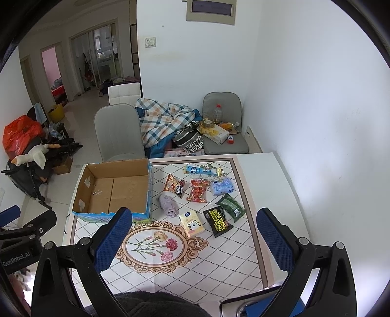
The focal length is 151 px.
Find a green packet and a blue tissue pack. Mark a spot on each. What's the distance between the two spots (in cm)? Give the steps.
Green packet: at (230, 207), depth ≈ 58.3 cm
Blue tissue pack: at (222, 187), depth ≈ 65.2 cm
Offset across the image ≈ 8.1 cm
Depth offset = 65.2 − 58.3 = 6.9 cm
Distance = √(offset across the image² + depth offset²) = √(8.1² + 6.9²) = 10.6 cm
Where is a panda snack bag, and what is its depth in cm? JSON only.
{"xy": [174, 187], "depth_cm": 63.0}
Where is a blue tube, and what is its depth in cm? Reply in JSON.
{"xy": [195, 169], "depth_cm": 72.3}
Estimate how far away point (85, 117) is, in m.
2.447
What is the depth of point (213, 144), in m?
1.310
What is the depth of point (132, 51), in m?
2.780
